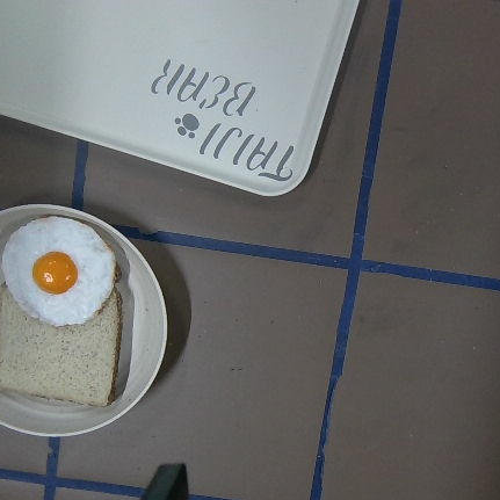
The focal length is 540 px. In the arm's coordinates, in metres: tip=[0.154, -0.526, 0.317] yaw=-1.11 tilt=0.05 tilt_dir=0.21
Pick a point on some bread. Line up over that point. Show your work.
Bread: at (67, 362)
Going straight down, the gripper lands at: (319, 320)
Error right in the picture ≈ -0.217 m
Error up in the picture ≈ -0.031 m
Picture right, in the arm's axes = (cos(yaw), sin(yaw)) = (cos(-1.11), sin(-1.11)) = (0.445, -0.896)
Picture up, in the arm's axes = (-sin(yaw), cos(yaw)) = (0.896, 0.445)
Move = error right × picture right + error up × picture up = -0.217 × (0.445, -0.896) + (-0.031) × (0.896, 0.445) = (-0.124, 0.181) m
Target = tip + move = (0.154, -0.526) + (-0.124, 0.181) = (0.030, -0.345) m
Length of the move = √((-0.124)² + 0.181²) = 0.219 m
Already lined up (within 0.02 m)? 0.219 ≥ 0.02, so no
